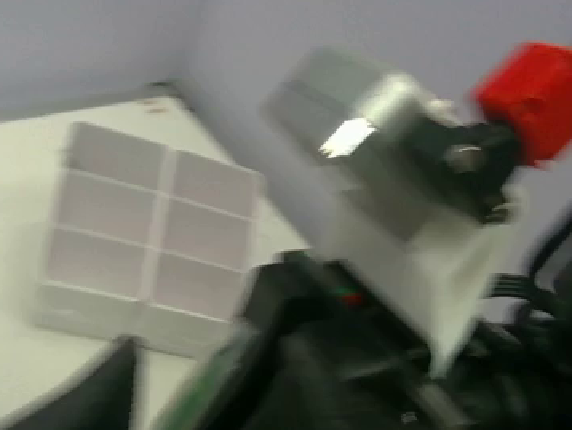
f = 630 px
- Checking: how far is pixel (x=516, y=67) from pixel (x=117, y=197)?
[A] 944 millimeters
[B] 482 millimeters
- B
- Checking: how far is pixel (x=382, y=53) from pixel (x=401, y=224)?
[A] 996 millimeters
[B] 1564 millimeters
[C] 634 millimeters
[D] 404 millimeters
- C
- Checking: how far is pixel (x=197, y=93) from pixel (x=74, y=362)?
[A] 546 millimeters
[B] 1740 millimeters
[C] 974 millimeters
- A
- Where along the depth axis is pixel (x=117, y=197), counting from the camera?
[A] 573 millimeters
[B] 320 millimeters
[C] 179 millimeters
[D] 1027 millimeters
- A
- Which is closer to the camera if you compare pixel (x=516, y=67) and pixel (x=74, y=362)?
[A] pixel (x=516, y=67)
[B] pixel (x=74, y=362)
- A
